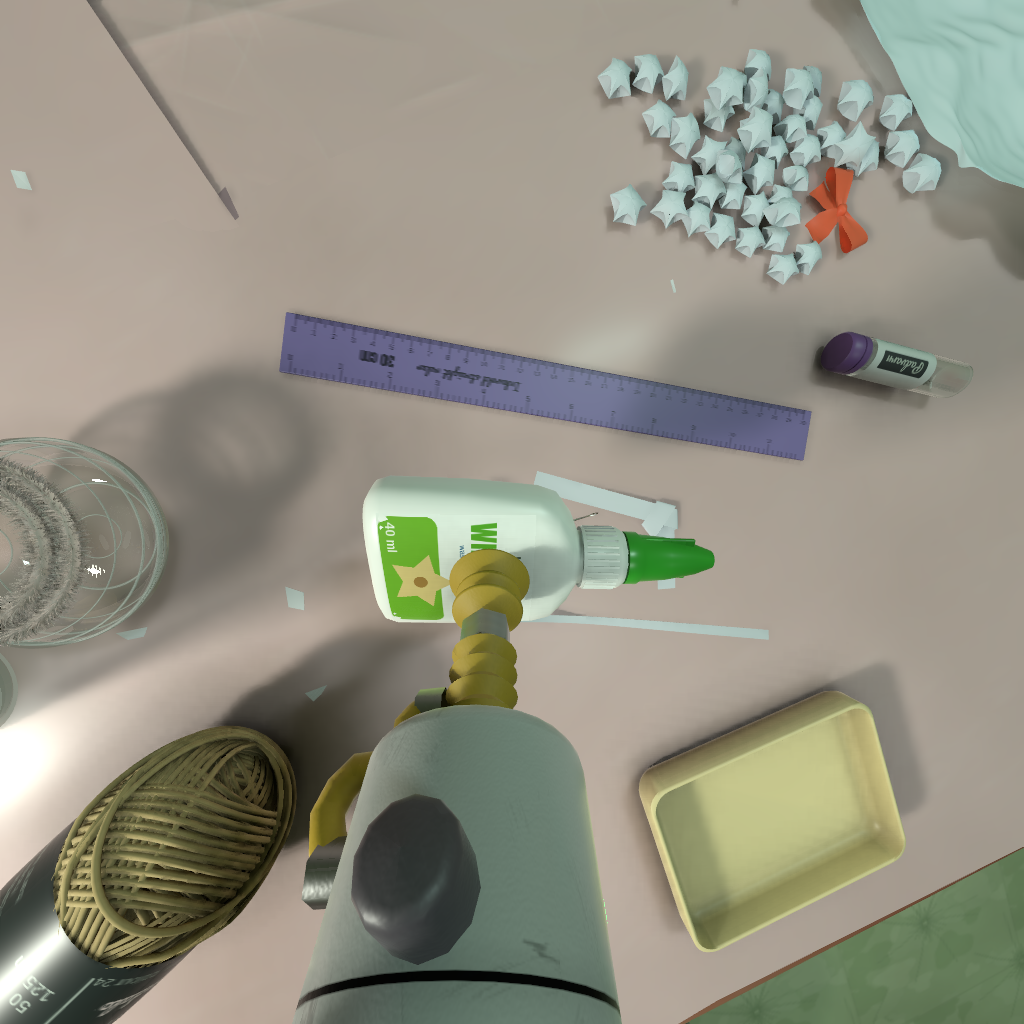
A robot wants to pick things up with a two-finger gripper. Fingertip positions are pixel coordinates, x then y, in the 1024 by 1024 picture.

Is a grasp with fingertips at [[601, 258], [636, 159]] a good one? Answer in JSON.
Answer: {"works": true}

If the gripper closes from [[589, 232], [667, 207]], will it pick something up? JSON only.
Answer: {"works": false, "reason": "blocked"}

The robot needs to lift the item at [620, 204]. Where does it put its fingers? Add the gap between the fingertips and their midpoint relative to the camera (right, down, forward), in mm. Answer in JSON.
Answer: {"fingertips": [[610, 182], [636, 241]], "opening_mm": 35, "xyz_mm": [63, -170, 223]}

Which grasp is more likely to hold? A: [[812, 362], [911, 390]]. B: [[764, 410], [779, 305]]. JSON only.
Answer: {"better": "A", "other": "misses"}

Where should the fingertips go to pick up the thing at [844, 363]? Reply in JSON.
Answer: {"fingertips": [[857, 401], [873, 333]]}

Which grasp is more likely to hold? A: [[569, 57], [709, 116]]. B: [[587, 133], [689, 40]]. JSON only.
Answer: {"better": "B", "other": "slips"}

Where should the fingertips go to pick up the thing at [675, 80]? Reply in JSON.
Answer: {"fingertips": [[572, 108], [707, 67]]}

